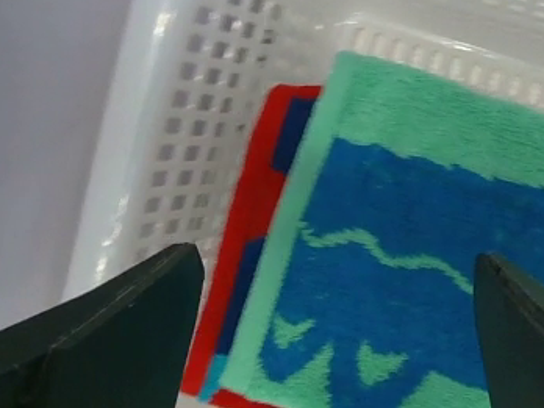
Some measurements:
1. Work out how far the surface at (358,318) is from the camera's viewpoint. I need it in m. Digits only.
0.227
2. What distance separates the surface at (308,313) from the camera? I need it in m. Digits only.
0.229
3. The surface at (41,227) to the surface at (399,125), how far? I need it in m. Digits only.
0.165
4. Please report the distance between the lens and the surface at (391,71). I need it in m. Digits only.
0.215
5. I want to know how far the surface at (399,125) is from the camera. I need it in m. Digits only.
0.214
